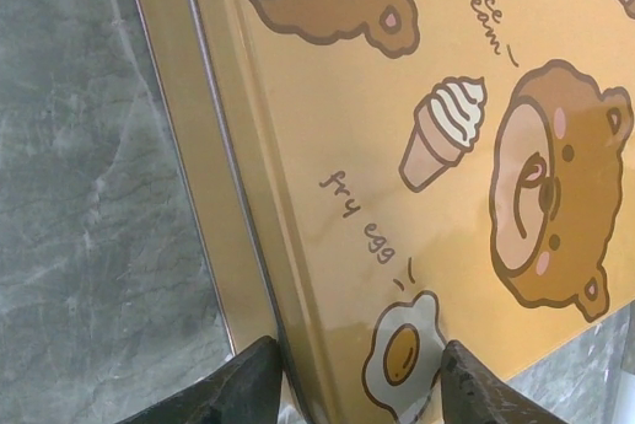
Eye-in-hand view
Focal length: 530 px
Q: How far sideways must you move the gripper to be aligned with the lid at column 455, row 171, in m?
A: It comes to 0.025 m to the right.
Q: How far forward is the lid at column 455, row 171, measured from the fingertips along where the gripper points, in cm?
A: 3.5 cm.
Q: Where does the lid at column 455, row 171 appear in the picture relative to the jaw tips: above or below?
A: The lid at column 455, row 171 appears above the jaw tips in the picture.
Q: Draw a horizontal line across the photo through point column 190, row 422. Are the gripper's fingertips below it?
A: No.
